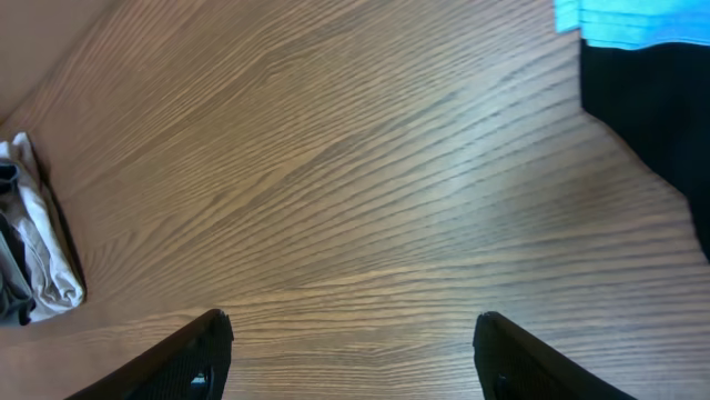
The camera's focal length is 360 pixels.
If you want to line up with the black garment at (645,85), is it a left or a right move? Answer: right
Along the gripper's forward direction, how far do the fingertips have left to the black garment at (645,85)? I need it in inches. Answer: ~5.4 in
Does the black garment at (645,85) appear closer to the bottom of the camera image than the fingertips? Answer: no
